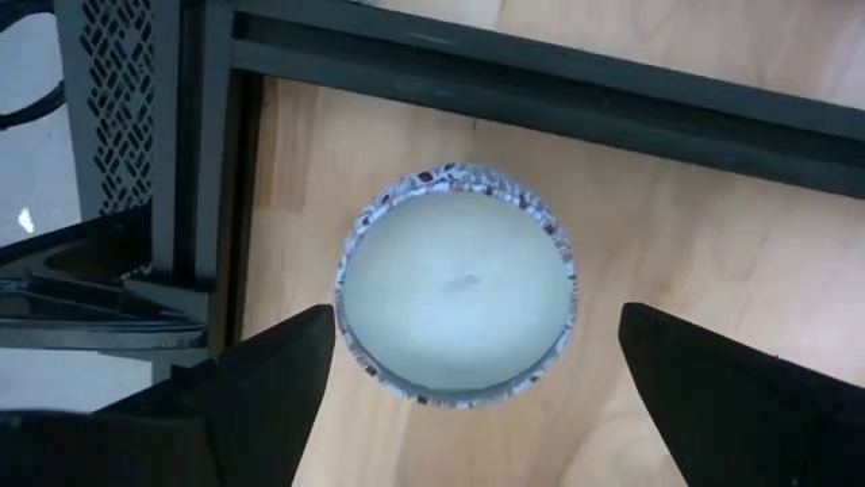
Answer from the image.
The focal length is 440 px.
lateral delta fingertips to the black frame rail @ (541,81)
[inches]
0.7 in to the right
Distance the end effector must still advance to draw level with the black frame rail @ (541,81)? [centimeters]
about 2.4 cm
